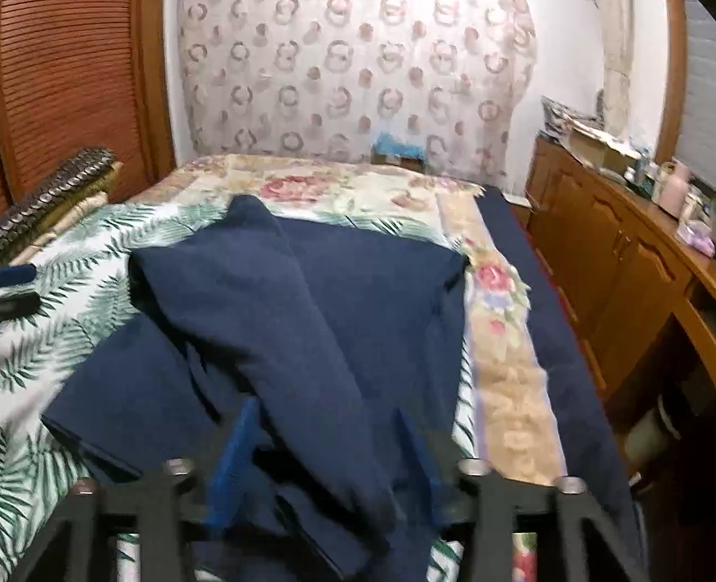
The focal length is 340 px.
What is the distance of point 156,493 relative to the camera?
0.058m

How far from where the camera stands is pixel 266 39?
1598mm

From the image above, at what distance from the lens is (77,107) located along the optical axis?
71.7 cm

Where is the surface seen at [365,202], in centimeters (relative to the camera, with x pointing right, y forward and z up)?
(3.0, 113.4, 29.8)

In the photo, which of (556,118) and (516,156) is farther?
(516,156)

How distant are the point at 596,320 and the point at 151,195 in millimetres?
1790

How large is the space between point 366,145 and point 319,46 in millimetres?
696

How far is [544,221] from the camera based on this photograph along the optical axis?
1691 mm

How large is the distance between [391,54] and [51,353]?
2.065 metres

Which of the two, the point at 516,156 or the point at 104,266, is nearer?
the point at 104,266

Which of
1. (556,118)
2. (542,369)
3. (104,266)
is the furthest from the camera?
(556,118)

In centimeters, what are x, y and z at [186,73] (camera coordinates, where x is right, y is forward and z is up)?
(-107.3, 171.4, 146.6)

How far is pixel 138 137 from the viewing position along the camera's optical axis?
1085 mm

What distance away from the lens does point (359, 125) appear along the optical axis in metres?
1.909

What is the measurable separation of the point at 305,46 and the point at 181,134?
104.5cm

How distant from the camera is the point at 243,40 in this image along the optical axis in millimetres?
1596

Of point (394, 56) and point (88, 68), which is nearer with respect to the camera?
point (88, 68)

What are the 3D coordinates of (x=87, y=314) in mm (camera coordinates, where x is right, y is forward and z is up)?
(-258, 253, -17)

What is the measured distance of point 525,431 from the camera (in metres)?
0.480

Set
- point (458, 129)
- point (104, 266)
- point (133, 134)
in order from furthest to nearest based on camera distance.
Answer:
point (458, 129), point (133, 134), point (104, 266)

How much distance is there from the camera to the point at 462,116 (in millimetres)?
1774

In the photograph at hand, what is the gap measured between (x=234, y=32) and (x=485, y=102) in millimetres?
1546

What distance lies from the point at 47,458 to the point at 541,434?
63.2cm
